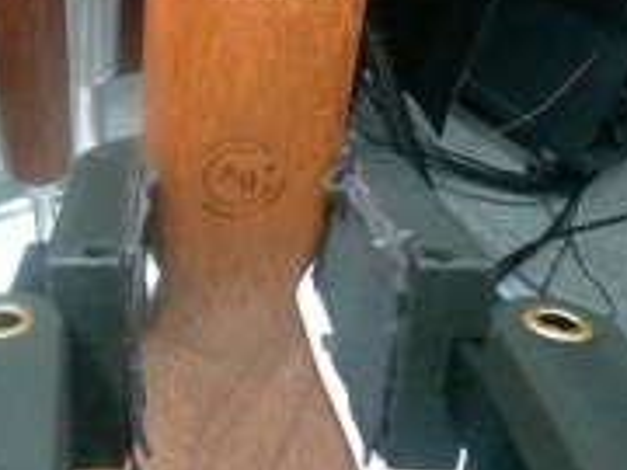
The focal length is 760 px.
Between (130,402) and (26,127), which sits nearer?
(130,402)

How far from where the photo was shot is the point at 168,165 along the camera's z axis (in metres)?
0.09

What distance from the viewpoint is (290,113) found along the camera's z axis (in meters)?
0.09

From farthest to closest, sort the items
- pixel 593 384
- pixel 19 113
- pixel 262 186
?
pixel 19 113, pixel 262 186, pixel 593 384

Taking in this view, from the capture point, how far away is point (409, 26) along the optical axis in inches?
61.91

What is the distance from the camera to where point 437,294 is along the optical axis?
8.0 centimetres

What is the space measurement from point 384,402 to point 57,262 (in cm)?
3.8

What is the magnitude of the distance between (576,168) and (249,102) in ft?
5.74

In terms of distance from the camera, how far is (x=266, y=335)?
0.11 m

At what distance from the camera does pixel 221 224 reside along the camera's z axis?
0.10 m

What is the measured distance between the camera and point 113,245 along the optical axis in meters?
0.08

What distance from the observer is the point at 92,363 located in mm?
77

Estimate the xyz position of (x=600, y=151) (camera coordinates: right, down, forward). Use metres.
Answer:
(0.591, -0.182, 1.739)

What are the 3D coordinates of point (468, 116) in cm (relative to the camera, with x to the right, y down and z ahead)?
(36.5, -29.3, 194.2)

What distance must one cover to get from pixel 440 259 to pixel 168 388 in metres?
0.04

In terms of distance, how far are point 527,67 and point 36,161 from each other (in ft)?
5.37

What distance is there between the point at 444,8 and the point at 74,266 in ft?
4.76

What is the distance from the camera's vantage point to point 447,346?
0.271 feet

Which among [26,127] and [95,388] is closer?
[95,388]

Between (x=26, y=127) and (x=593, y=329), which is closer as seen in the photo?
(x=593, y=329)

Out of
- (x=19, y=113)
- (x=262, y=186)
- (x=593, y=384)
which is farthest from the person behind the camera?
(x=19, y=113)

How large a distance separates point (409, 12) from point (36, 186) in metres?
1.48

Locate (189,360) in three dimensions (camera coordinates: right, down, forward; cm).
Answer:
(-1.8, 1.7, 10.6)
